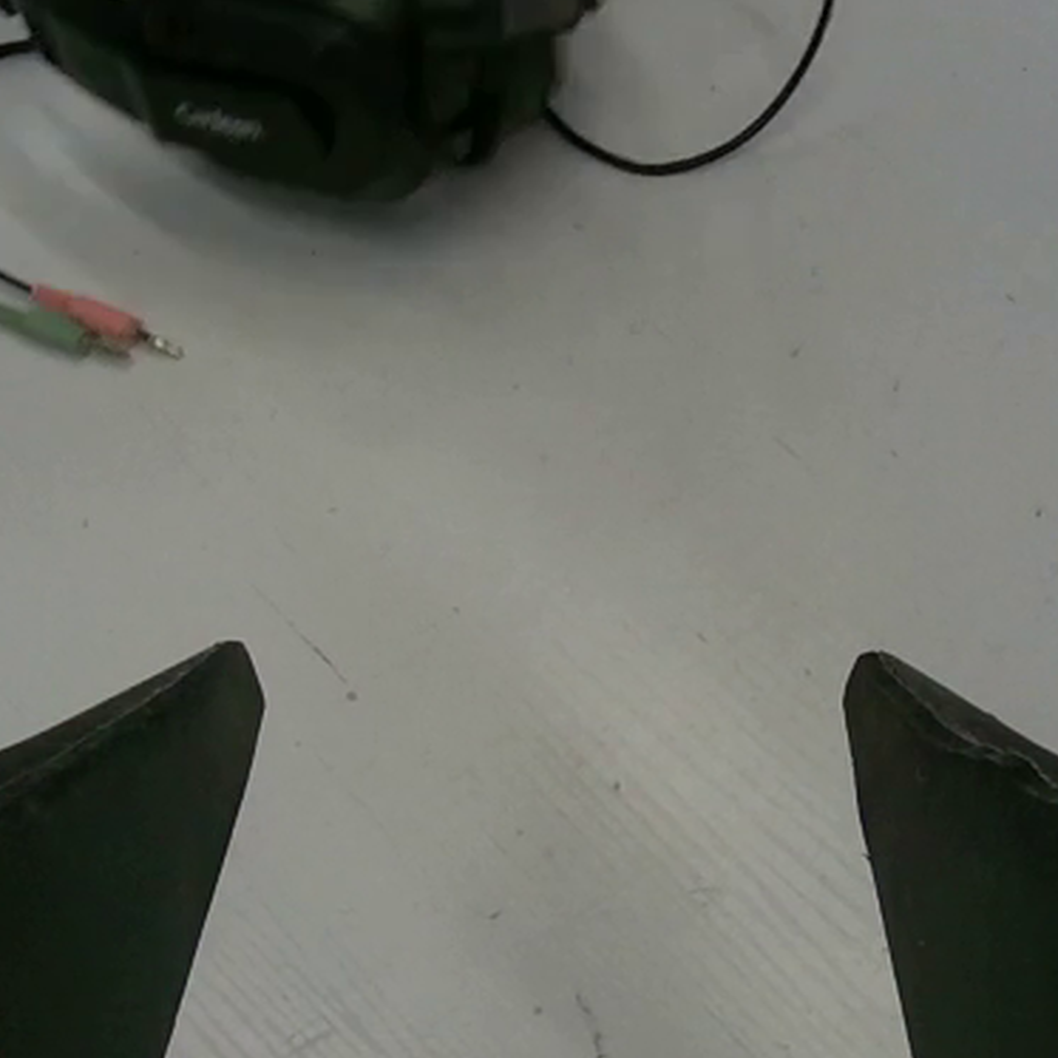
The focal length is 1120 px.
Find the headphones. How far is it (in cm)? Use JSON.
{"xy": [313, 58], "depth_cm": 26.7}
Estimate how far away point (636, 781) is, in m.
0.282
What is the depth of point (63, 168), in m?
0.341
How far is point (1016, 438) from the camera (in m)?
0.315
